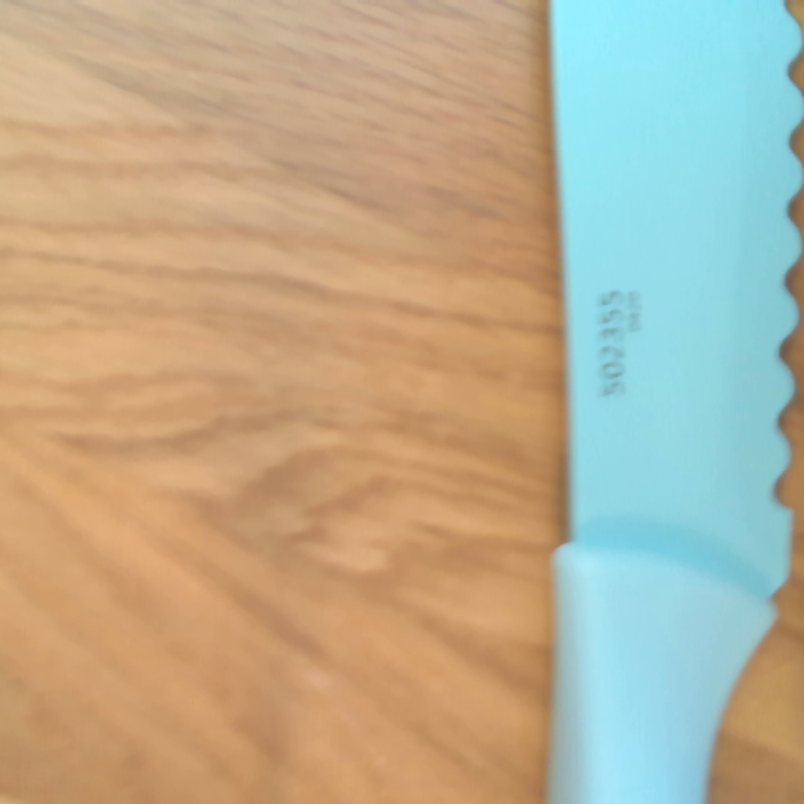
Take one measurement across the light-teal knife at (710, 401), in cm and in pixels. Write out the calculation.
Physical size ≈ 3.3 cm
Opposite edges: (569, 401), (787, 402)
Size in pixels = √((787 − 569)² + (402 − 401)²) = 218 px
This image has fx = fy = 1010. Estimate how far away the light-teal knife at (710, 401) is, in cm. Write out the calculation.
Distance from the camera = focal length × physical size / size in pixels = 1010 × 3.3 / 218 = 15.3 cm
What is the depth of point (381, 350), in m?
0.150
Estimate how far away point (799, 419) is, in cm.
15.5
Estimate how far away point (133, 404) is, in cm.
14.8
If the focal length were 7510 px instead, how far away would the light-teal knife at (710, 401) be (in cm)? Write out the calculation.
Distance from the camera = focal length × physical size / size in pixels = 7510 × 3.3 / 218 = 113.7 cm
